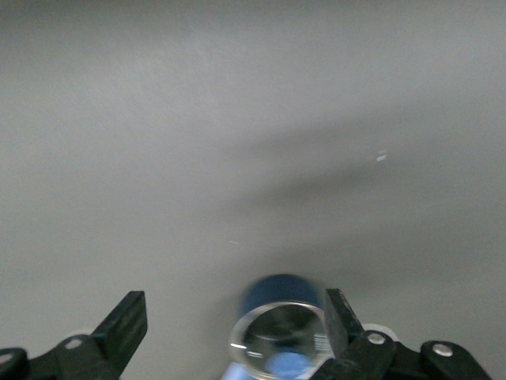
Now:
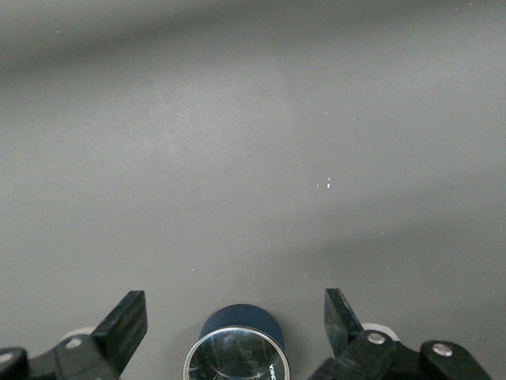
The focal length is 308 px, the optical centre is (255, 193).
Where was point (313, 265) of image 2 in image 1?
[356, 237]
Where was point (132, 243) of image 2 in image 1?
[169, 216]
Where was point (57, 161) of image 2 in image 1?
[79, 126]
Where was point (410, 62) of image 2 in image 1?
[491, 20]
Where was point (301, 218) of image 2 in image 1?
[349, 192]
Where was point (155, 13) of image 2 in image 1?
out of view
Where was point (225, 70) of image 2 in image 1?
[280, 23]
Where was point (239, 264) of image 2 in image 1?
[283, 236]
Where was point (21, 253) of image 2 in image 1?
[46, 227]
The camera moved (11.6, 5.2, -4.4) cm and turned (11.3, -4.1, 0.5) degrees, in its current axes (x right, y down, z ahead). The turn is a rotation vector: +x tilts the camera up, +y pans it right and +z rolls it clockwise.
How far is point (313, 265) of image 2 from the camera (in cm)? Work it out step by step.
In image 1: (356, 237)
Lens distortion: small
With the camera's turn undone = (356, 237) rotated by (-11.3, 4.1, -0.5) degrees = (388, 303)
Parallax in x = 388 − 313 = 75 px
Pixels from centre = 388 − 255 = 133 px
Depth = (focal length × move right − pixels from centre × move ahead) / parallax = (308 × 11.6 − 133 × (-4.4)) / 75 = (3572.8 − (-585.2)) / 75 = 4158 / 75 = 55.4 cm
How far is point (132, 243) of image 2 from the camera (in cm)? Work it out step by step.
In image 1: (169, 216)
Lens distortion: small
With the camera's turn undone = (169, 216) rotated by (-11.3, 4.1, -0.5) degrees = (190, 279)
Parallax in x = 190 − 132 = 58 px
Pixels from centre = 190 − 255 = -65 px
Depth = (focal length × move right − pixels from centre × move ahead) / parallax = (308 × 11.6 − (-65) × (-4.4)) / 58 = (3572.8 − 286) / 58 = 3286.8 / 58 = 56.7 cm
